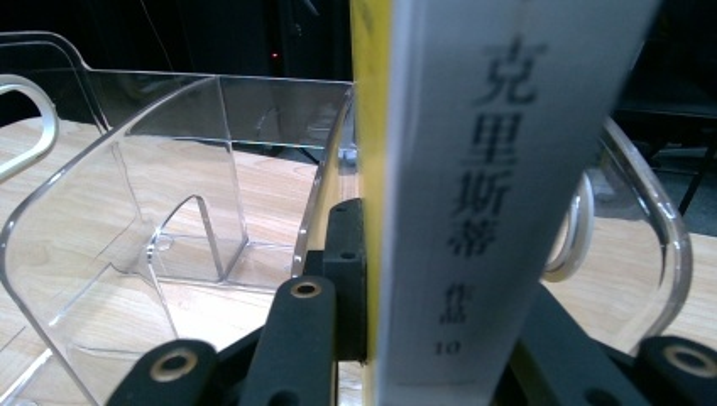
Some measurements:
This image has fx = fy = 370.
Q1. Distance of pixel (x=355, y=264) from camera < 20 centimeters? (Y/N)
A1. Y

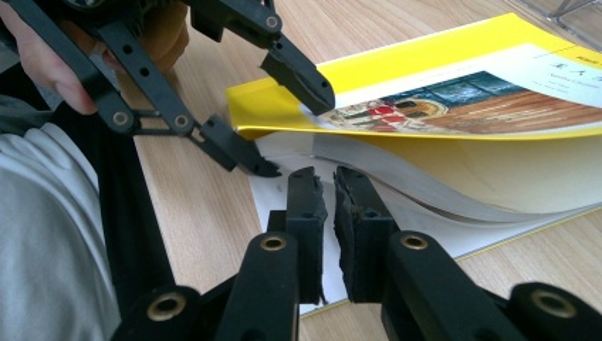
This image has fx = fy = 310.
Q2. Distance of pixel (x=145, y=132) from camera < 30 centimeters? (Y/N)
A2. Y

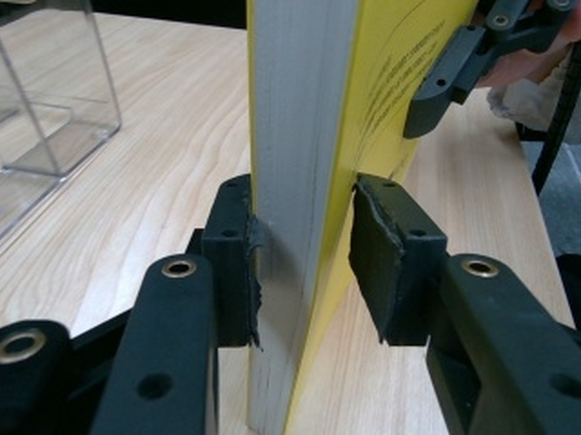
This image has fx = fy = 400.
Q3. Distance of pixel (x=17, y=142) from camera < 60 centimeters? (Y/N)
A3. Y

